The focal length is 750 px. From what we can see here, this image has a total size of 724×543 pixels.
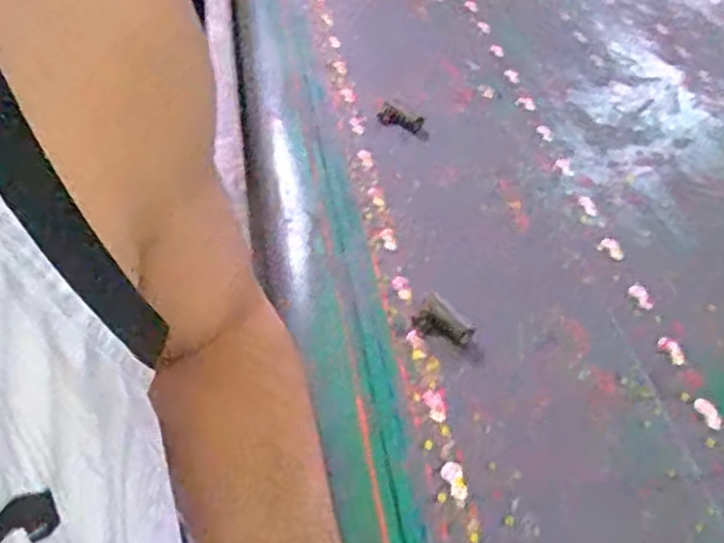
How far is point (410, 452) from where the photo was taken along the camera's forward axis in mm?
642

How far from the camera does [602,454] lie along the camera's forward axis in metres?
0.660

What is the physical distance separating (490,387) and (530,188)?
308mm

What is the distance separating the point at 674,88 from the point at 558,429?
67.2cm

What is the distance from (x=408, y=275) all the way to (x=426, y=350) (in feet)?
0.361

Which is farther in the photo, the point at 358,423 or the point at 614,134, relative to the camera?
the point at 614,134

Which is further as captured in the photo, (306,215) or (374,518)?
(306,215)

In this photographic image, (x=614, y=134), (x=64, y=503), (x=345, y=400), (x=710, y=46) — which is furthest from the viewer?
(x=710, y=46)

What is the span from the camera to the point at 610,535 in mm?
601

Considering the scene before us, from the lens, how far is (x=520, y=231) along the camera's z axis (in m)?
0.867

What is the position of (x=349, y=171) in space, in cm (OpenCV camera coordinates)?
(-1.6, -12.2, 92.2)

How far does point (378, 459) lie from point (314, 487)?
0.802 ft

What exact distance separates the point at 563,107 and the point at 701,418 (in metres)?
0.538

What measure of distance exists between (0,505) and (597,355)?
624 mm

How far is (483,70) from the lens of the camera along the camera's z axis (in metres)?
1.119

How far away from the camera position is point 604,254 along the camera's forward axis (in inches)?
33.19

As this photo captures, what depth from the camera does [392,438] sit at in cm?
65.2

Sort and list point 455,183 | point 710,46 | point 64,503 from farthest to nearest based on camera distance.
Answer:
point 710,46 > point 455,183 > point 64,503

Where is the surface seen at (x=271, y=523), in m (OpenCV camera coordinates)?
(-0.047, 0.129, 0.387)

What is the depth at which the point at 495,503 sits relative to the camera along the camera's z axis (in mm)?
611

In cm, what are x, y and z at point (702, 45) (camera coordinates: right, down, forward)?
(59.0, -39.1, 130.8)

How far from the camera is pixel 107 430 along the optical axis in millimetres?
237
